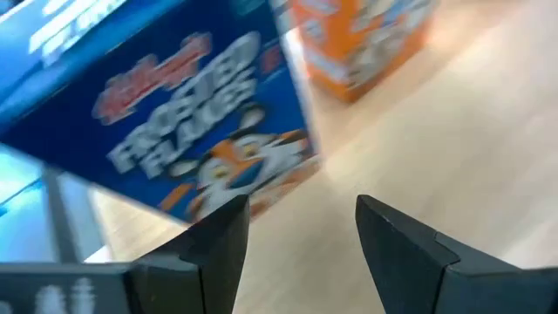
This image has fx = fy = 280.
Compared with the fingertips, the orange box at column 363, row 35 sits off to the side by 3 cm to the right.
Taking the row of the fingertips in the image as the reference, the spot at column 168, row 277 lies below it.
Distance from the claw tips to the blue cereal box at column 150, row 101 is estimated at 7 cm.
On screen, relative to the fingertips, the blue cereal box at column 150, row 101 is higher.
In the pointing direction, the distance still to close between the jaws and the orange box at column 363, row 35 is 5 cm.
